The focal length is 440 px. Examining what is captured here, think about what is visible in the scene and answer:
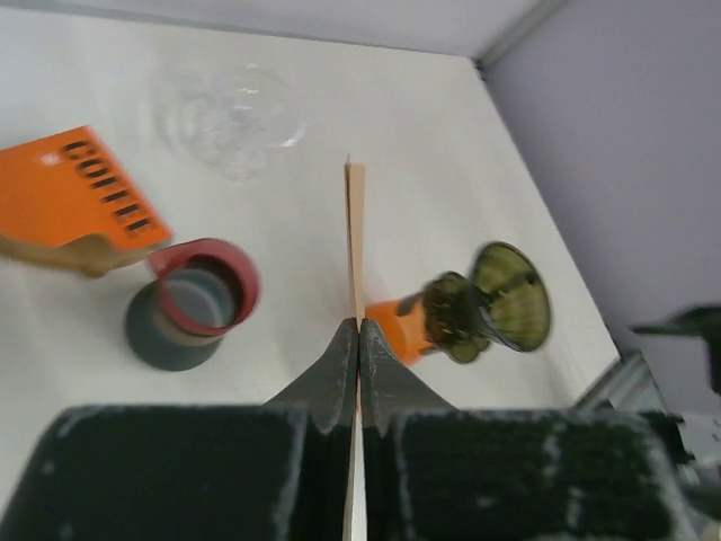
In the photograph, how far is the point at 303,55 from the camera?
0.662m

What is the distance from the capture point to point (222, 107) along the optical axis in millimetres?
543

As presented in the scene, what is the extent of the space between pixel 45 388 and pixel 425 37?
82.1cm

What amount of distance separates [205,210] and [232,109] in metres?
0.153

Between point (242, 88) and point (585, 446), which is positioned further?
point (242, 88)

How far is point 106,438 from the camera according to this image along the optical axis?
3.3 cm

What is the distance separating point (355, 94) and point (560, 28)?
0.503m

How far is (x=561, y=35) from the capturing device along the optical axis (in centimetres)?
88.9

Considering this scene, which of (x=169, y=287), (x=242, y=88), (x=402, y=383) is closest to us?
(x=402, y=383)

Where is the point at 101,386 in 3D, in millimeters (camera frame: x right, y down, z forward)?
(-222, 95, 370)

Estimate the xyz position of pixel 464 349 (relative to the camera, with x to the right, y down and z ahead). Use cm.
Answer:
(9.7, 7.3, 42.6)

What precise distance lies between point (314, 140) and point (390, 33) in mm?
318

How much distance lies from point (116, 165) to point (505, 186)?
682mm

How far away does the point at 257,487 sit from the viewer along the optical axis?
31 mm

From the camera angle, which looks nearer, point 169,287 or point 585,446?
point 585,446

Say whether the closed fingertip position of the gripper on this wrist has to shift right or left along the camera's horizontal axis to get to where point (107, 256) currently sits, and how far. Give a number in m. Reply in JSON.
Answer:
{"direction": "left", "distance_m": 0.221}

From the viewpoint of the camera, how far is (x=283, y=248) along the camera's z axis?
0.521m

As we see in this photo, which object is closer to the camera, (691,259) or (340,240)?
(340,240)

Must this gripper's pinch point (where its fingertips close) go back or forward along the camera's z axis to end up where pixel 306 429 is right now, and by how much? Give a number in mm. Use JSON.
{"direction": "back", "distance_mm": 110}

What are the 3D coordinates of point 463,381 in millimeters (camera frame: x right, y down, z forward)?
(137, 149, 608)

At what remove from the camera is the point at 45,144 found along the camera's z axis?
360 millimetres

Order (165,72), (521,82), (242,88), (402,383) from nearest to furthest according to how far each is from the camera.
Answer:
(402,383) < (165,72) < (242,88) < (521,82)

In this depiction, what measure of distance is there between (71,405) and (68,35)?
38.5cm

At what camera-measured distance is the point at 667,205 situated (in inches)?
32.51

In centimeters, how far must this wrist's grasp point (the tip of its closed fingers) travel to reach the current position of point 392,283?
45.0

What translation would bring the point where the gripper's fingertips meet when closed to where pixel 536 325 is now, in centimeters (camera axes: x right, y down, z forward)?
(16.5, 3.1, 26.6)

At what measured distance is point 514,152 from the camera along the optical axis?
92.0 cm
